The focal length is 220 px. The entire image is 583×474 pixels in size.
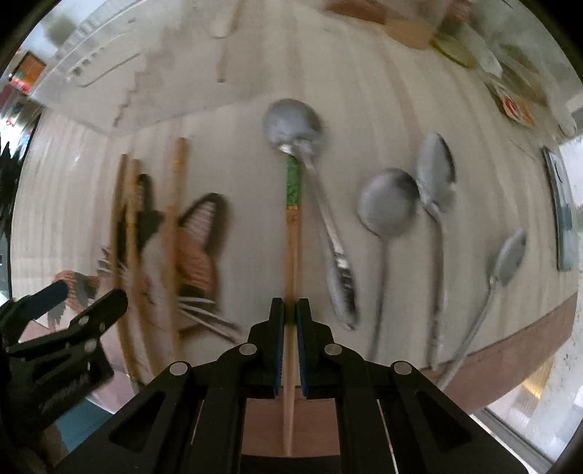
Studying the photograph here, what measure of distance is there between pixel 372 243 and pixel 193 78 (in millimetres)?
198

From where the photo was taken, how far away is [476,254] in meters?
0.123

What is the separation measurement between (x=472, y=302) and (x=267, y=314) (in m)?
0.146

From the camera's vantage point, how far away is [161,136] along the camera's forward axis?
13.8 cm

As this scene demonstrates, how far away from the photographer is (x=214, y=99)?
0.138m

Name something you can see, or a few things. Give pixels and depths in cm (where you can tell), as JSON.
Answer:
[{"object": "green-banded chopstick", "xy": [292, 233], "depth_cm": 12.5}, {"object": "coaster", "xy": [517, 106]}, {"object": "clear plastic container", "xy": [91, 54]}, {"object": "flat dark-framed card", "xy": [561, 211]}]

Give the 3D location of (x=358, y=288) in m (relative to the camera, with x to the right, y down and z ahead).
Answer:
(0.039, 0.023, 0.125)

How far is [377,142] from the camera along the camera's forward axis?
130mm

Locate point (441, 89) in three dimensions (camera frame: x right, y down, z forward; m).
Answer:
(0.137, -0.146, 0.131)

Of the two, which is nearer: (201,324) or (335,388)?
(335,388)

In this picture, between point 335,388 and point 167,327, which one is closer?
point 335,388

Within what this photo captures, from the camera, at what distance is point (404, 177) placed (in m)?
0.115

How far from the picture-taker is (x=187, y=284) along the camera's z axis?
0.130 metres

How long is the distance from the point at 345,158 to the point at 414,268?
0.081 m

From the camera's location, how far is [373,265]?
0.126m

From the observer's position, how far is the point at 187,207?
0.133 metres

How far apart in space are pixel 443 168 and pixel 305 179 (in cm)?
9.1
